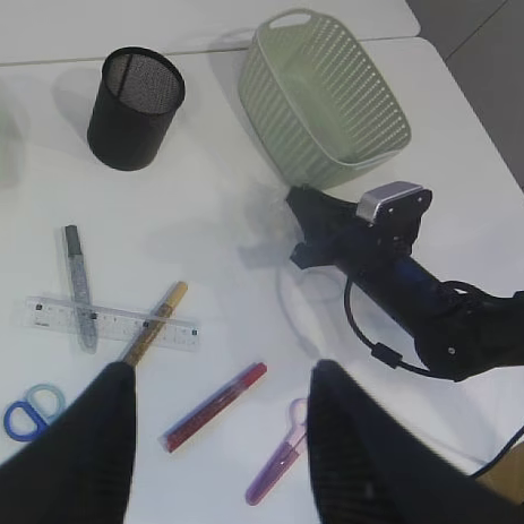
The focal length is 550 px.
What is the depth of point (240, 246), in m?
0.63
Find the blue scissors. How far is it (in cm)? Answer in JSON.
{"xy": [29, 406], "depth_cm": 48.1}
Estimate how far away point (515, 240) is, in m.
0.81
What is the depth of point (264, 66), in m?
0.64
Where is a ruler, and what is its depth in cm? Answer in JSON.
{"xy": [48, 314], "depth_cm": 51.5}
